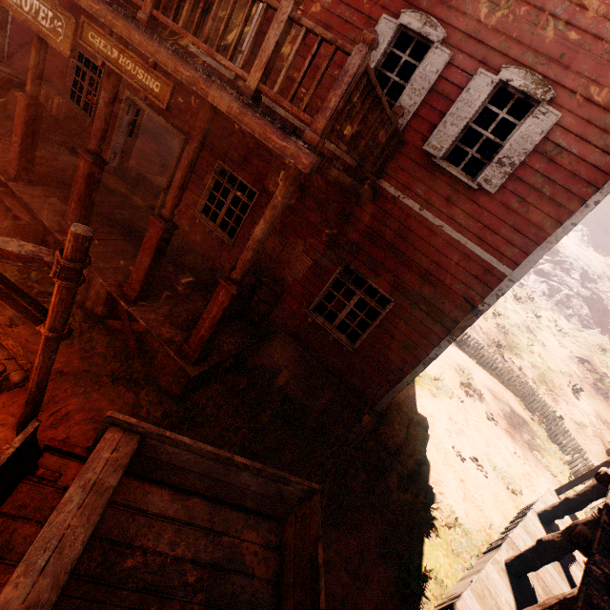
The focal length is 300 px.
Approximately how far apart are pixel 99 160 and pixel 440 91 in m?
6.16

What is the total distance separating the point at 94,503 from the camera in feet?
8.82

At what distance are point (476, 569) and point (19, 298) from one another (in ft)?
27.9

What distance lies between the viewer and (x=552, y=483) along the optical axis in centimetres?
1171

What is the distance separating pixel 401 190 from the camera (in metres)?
5.89

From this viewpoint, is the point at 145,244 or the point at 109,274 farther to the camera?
the point at 109,274

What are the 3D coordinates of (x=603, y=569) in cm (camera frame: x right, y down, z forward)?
(210, 186, 214)

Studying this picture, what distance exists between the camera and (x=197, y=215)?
26.1ft

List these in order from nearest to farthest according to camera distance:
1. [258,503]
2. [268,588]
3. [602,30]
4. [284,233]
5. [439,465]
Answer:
[268,588], [258,503], [602,30], [284,233], [439,465]

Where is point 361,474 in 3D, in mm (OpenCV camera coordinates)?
(1209, 3605, 6500)

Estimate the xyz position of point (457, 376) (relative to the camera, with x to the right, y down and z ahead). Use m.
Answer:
(7.57, 3.53, 15.18)

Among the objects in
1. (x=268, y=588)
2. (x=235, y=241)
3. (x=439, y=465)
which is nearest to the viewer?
(x=268, y=588)

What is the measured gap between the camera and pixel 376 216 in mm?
6176

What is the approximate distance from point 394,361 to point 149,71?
6378mm

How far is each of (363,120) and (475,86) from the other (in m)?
2.70

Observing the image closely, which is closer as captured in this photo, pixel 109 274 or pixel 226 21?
pixel 226 21

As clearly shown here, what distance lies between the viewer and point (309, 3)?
593cm

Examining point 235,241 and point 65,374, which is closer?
point 65,374

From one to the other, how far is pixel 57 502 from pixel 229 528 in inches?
70.9

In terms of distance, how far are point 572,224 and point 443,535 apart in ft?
22.1

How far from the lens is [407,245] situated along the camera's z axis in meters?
6.05

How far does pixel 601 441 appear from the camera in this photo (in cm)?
1756

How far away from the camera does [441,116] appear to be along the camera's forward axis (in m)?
5.39
